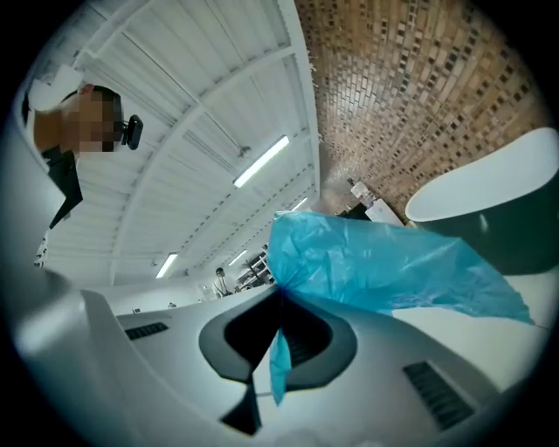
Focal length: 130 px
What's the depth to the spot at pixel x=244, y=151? The z-distance from the camera to the spot at pixel x=244, y=151 is 1.66 m.
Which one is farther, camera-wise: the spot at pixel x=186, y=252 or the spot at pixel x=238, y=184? Of the two, the spot at pixel x=186, y=252 and the spot at pixel x=238, y=184, the farther is the spot at pixel x=186, y=252.
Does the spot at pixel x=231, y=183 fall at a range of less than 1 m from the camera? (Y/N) N.
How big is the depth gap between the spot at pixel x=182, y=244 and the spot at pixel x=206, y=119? The distance from the camera to the spot at pixel x=182, y=244 minus the distance to the spot at pixel x=206, y=119 comes out to 1.61 m.
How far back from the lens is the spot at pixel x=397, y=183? From the viewpoint of this photo, the spot at pixel x=397, y=183 is 1.35 m away.
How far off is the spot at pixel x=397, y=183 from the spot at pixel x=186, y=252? The vector from the spot at pixel x=186, y=252 to the spot at pixel x=397, y=183 has a length of 4.46 m.
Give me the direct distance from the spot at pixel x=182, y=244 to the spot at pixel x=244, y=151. Straight-line distance, the spot at pixel x=182, y=244 to the spot at pixel x=244, y=151: 2.81 m.
